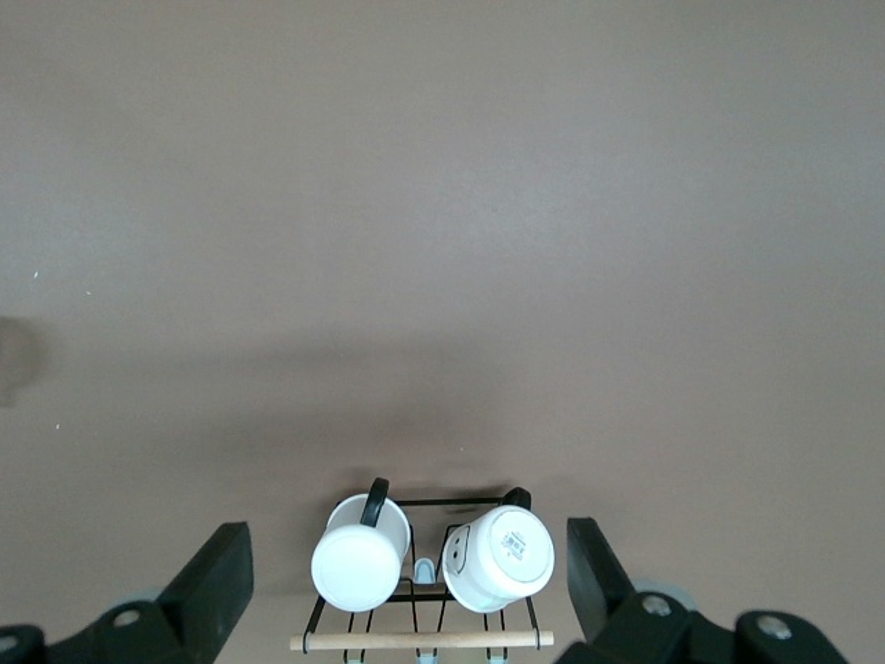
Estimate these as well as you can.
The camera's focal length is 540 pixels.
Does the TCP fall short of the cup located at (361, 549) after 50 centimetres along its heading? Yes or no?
no
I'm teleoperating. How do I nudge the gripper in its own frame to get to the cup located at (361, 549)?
It's 68 millimetres left, 188 millimetres down and 332 millimetres forward in the gripper's frame.
